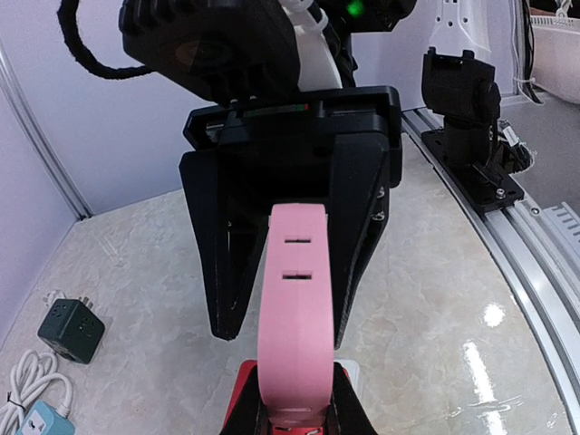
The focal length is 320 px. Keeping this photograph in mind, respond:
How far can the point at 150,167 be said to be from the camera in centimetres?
62.6

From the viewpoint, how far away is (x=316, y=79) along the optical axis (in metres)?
0.125

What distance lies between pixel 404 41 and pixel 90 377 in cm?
68.3

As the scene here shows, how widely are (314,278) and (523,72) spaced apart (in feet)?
2.198

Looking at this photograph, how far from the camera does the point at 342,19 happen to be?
18.3cm

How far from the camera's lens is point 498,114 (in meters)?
0.310

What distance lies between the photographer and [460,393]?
186mm

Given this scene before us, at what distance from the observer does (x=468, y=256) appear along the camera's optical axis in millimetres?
279

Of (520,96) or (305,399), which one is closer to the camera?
(305,399)

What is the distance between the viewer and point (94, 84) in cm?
50.8

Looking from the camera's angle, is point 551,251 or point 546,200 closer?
point 551,251

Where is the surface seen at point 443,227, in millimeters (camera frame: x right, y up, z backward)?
(164, -11, -318)

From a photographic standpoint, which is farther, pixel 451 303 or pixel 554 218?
pixel 554 218

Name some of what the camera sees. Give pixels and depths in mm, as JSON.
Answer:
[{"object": "pink plug", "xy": [292, 317], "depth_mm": 68}]

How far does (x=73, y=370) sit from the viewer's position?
0.955 ft

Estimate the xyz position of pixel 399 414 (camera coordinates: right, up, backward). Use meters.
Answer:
(0.077, -0.140, -0.190)

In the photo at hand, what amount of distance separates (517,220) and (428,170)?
14.7 cm

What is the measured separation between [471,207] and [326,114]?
27.8 cm
